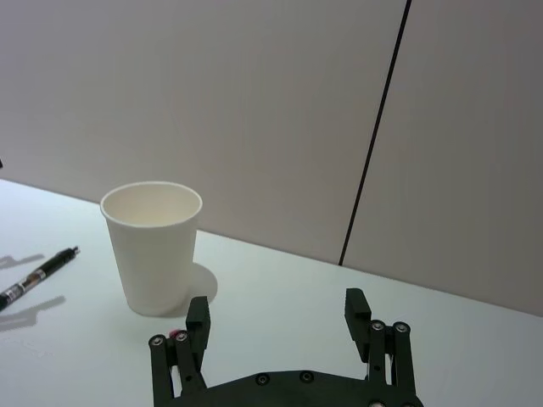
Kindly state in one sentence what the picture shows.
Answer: The picture shows a white cup and a dark pen on a white surface, viewed from above a dark two-fingered gripper.
which is deeper the spot at column 261, row 131 or the cup @ column 153, row 245
Answer: The spot at column 261, row 131.
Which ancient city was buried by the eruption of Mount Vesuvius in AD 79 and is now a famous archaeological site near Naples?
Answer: The city was Pompeii.
Is the distance from the camera to the slim pen @ column 33, row 276 smaller than the distance from the camera to the spot at column 243, row 186?
Answer: Yes.
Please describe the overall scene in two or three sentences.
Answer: A white cup stands on a white surface, with a dark pen lying to its left and partly cut off by the edge of the picture. Behind them is a plain, pale wall or panel with a thin black line running down it. The two dark fingers of a gripper are visible at the bottom of the view.
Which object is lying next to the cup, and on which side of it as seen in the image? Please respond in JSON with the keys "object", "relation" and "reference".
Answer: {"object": "pen", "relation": "to the left of", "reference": "cup"}
